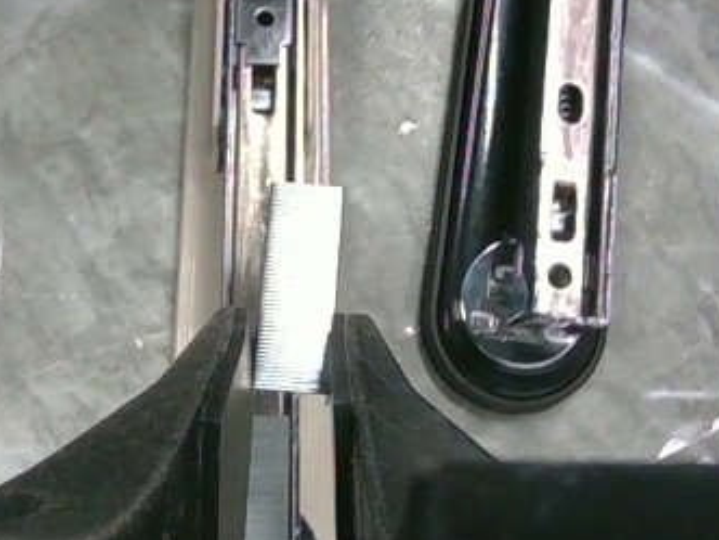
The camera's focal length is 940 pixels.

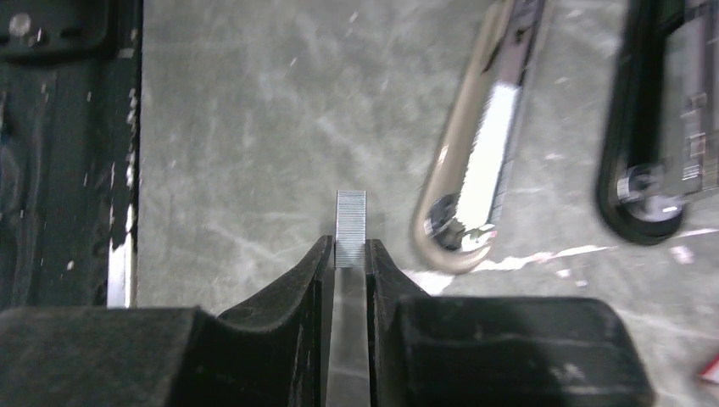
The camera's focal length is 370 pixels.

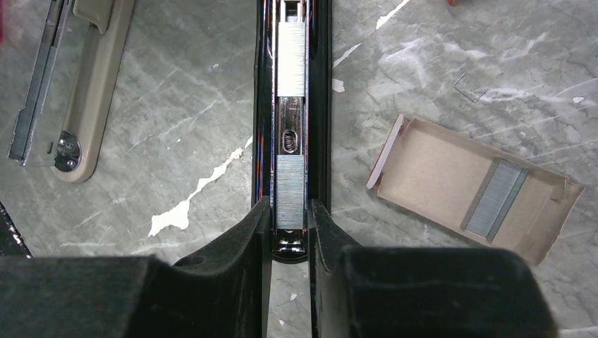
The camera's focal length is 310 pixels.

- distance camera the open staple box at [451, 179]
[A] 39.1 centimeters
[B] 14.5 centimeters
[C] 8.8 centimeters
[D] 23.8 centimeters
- B
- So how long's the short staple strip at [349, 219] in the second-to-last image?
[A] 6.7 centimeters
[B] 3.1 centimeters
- B
